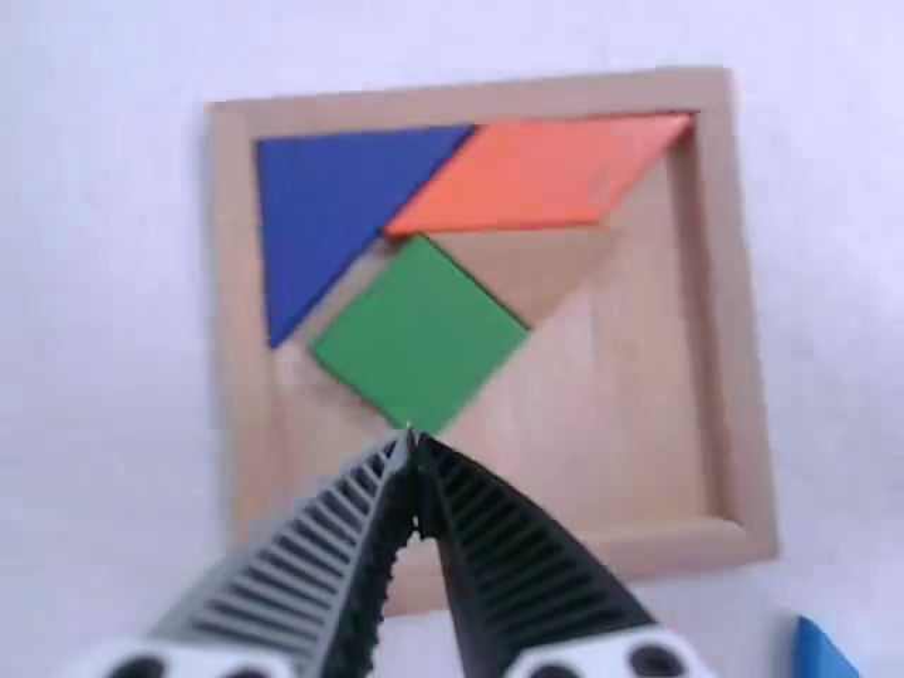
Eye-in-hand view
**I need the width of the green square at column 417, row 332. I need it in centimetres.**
3.2 cm.

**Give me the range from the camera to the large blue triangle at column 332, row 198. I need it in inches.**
5.4 in.

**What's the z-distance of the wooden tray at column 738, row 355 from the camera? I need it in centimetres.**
14.0 cm.

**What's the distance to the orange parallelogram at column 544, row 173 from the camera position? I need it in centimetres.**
13.9 cm.

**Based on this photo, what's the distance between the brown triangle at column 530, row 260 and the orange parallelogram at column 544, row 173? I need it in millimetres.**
19 mm.

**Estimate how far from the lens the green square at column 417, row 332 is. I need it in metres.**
0.138 m.

